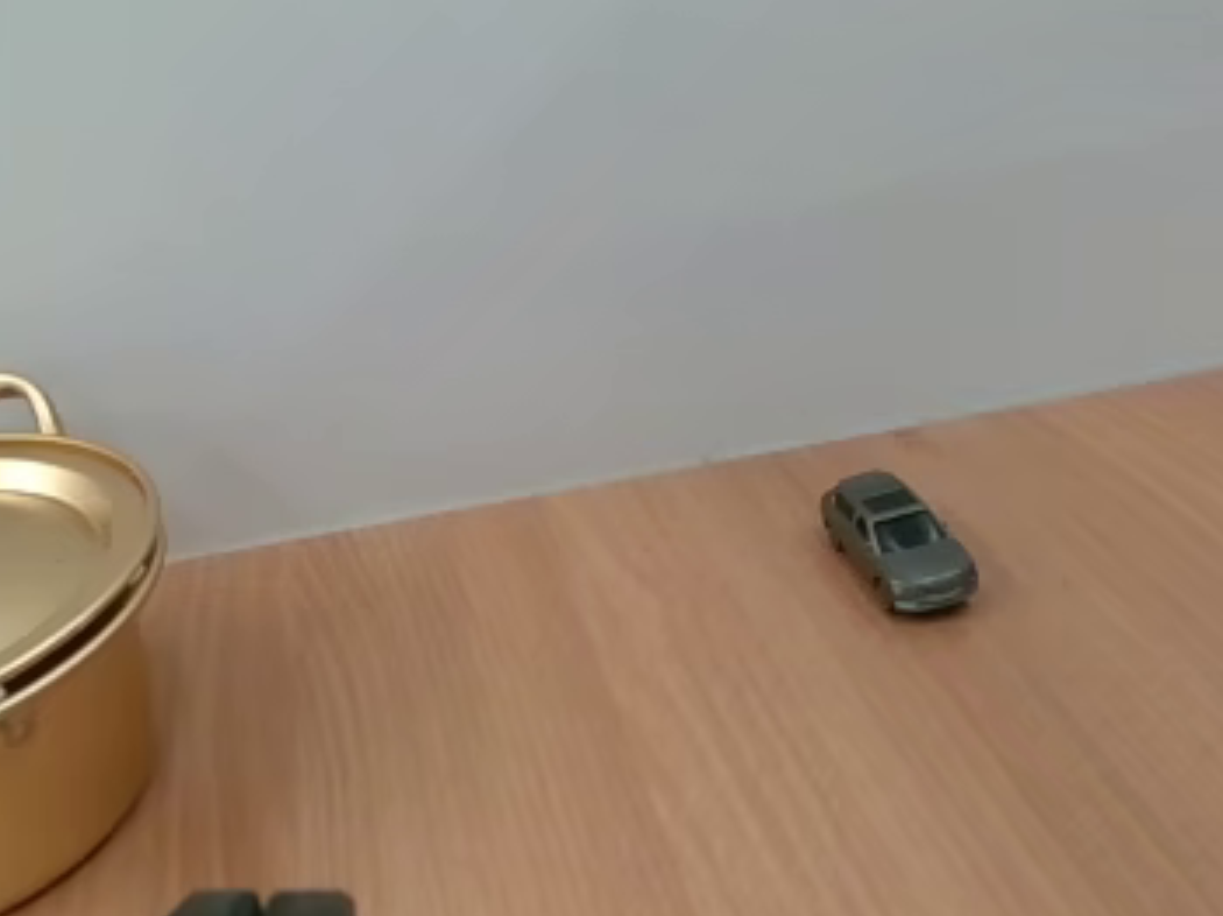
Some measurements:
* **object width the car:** 3 cm
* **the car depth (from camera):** 40 cm
